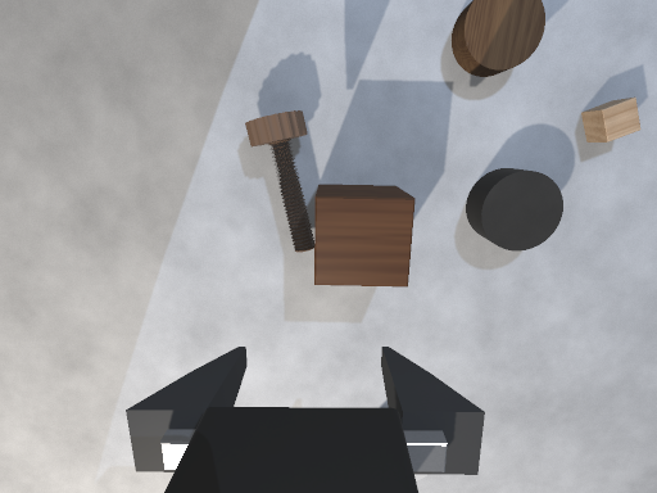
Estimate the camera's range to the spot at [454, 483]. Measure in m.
The camera is 0.345 m from the spot at [454, 483].
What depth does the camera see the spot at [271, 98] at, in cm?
25.6 cm or so.
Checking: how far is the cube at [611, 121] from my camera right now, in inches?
Estimated at 9.4 in.
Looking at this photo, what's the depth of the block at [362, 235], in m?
Maybe 0.214 m.
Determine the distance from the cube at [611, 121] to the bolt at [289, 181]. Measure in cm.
Close to 21.2 cm.
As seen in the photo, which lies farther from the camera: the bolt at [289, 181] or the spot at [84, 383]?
The spot at [84, 383] is further.
